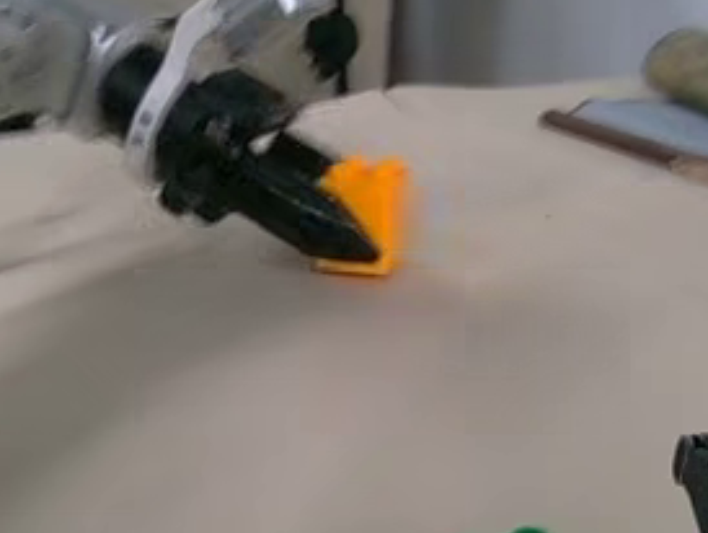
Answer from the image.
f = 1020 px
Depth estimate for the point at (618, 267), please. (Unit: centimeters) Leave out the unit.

46.3

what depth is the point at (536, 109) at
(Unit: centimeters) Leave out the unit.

72.5

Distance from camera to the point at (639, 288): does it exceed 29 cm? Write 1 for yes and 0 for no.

1

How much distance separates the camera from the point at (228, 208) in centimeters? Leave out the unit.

45.0

